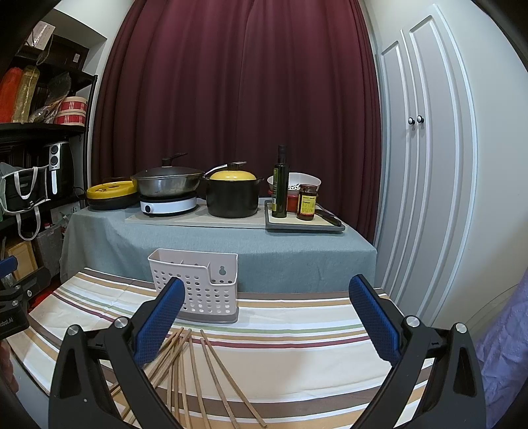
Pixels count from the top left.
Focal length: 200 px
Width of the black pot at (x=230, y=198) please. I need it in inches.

5.6 inches

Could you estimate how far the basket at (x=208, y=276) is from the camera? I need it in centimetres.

36.6 centimetres

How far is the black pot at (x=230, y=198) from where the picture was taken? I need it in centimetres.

74.3 centimetres

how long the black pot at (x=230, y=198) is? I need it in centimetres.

20.9 centimetres

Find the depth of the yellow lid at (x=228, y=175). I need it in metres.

0.736 metres

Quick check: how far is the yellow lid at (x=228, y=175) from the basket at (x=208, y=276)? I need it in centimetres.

46.6 centimetres

